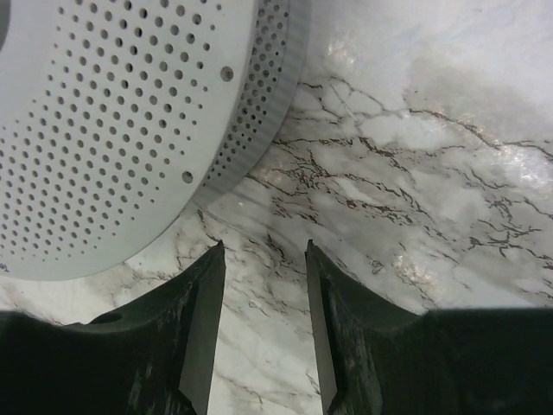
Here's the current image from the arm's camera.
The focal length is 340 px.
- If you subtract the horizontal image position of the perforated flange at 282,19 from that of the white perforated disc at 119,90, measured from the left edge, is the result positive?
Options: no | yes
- no
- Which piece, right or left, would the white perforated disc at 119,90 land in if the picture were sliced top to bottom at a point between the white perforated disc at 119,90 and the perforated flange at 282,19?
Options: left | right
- left
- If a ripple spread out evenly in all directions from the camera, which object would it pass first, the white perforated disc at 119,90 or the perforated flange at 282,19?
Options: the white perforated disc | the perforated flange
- the white perforated disc
